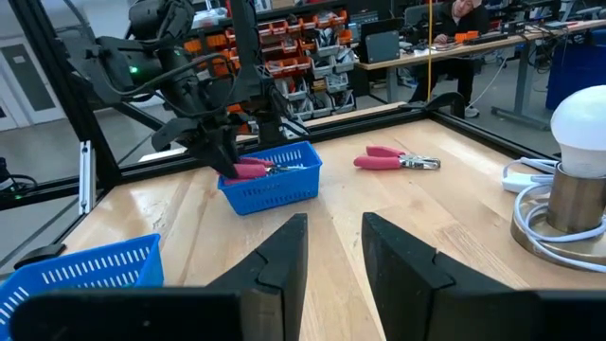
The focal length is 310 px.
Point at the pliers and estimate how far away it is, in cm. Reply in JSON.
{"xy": [385, 157], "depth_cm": 52.9}
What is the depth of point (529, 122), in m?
2.498
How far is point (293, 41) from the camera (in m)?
2.040
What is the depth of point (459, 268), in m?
0.066
